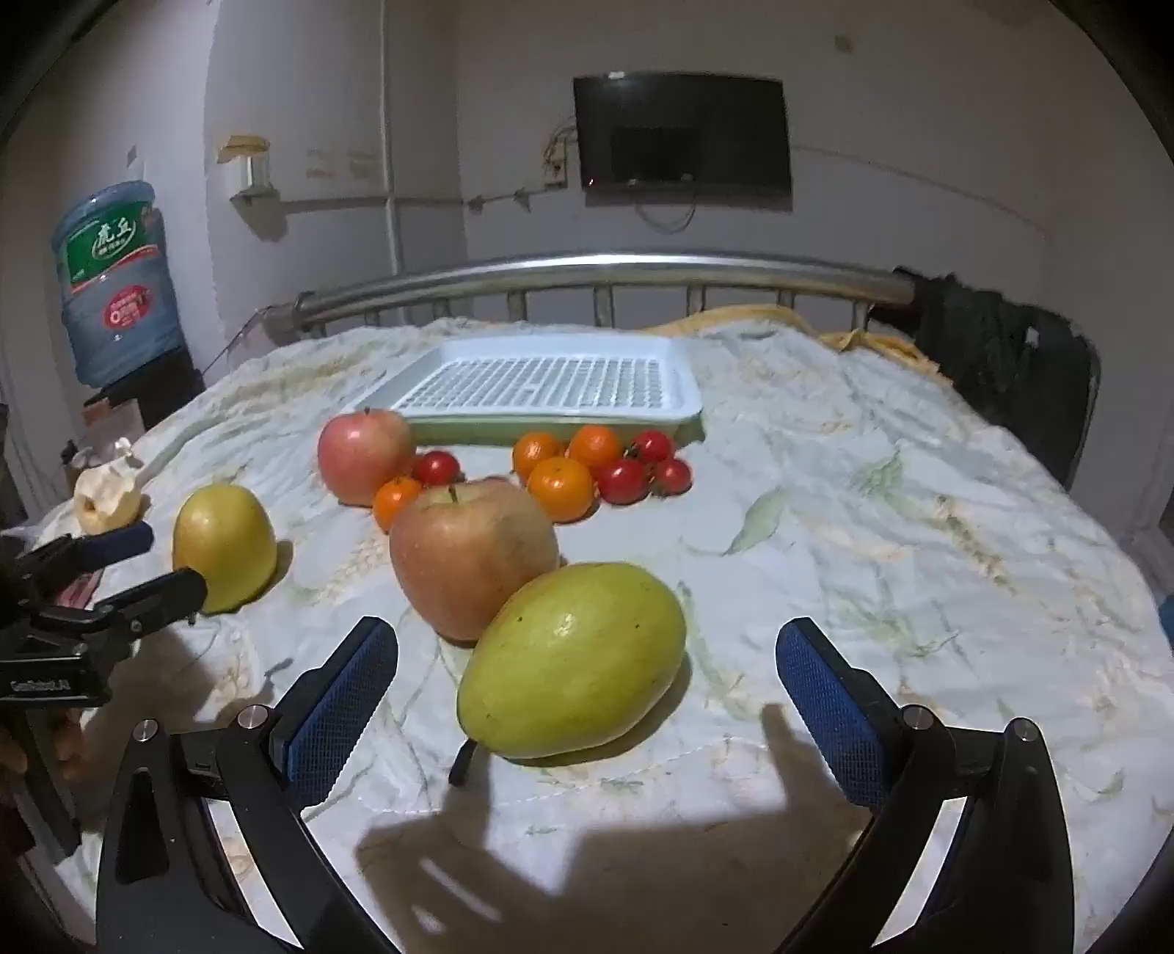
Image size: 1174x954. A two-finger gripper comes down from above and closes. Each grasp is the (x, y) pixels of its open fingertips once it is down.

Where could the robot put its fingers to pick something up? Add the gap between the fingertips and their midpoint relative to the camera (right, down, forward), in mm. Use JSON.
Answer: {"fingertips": [[446, 693], [695, 643]], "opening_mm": 90, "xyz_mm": [-3, 63, 146]}

